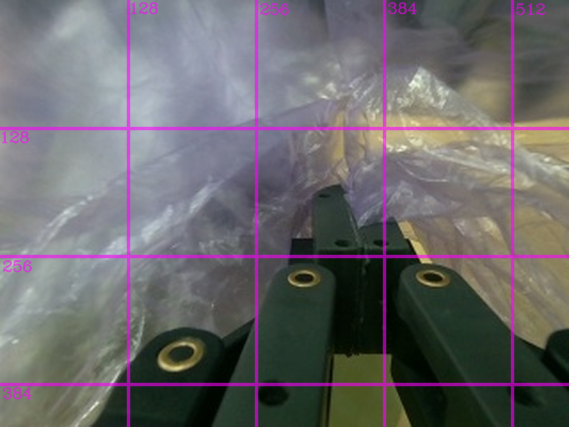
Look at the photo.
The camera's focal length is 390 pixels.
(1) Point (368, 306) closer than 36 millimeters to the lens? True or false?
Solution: false
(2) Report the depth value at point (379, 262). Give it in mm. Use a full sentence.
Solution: In this image, the depth of point (379, 262) is roughly 82 millimeters.
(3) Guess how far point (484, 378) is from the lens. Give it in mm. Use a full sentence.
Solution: From the viewpoint of this photo, point (484, 378) is 52 millimeters away.
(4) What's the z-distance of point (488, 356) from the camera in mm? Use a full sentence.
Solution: Point (488, 356) appears at a camera distance of 55 millimeters.
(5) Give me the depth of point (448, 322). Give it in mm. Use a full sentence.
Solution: Relative to the camera, point (448, 322) sits at a depth of 64 millimeters.
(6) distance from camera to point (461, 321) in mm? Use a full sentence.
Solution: Seen from the camera, point (461, 321) lies at a depth of 64 millimeters.
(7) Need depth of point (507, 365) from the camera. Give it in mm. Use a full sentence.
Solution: Point (507, 365) appears at a camera distance of 53 millimeters.
